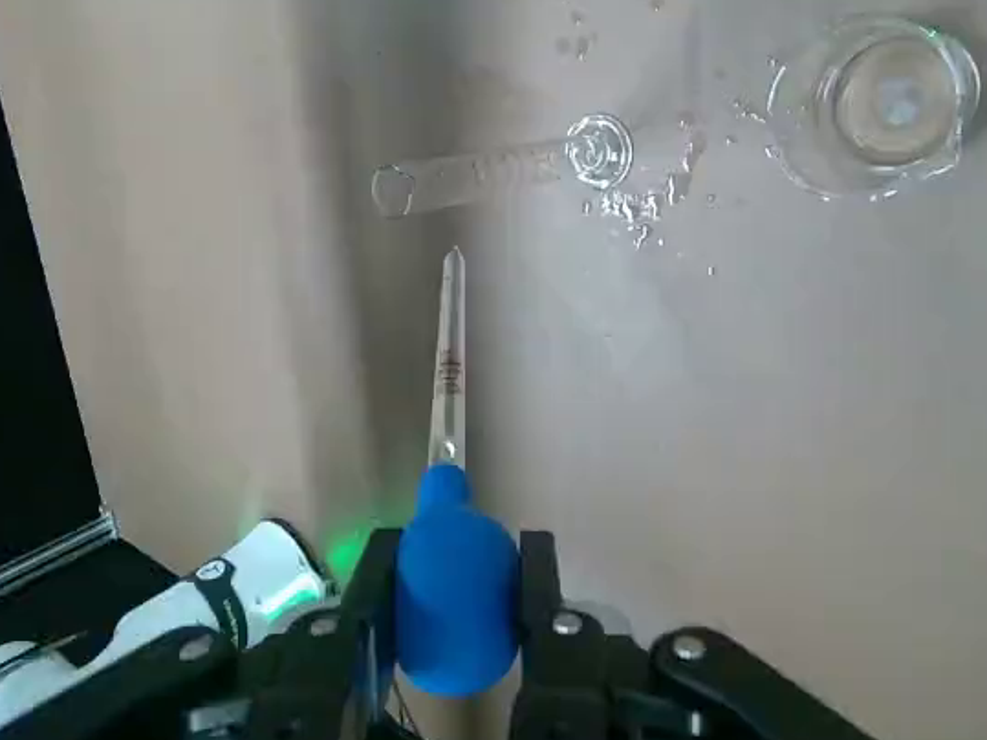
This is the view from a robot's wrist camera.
**Question:** Fingertips to the pipette @ (453, 579): how far? Reply in plain English.
**Answer:** approx 2.7 cm

